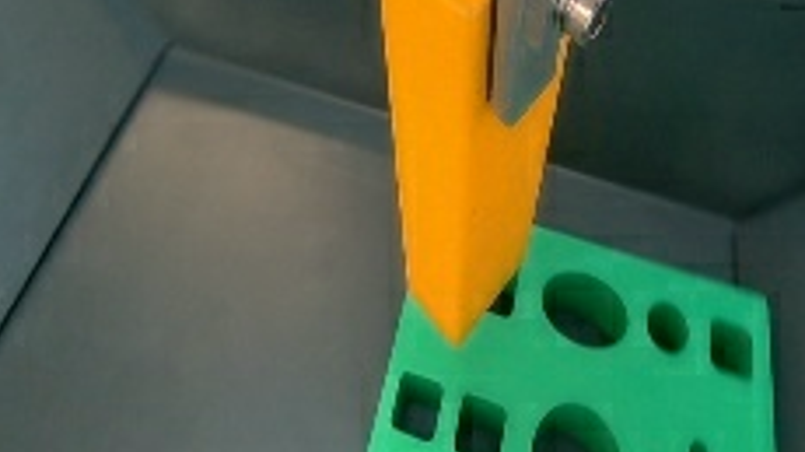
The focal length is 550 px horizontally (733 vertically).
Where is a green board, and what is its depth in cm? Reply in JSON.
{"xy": [607, 425], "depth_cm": 32.5}
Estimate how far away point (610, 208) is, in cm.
44.6
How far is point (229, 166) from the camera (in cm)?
46.4
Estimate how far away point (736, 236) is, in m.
0.431
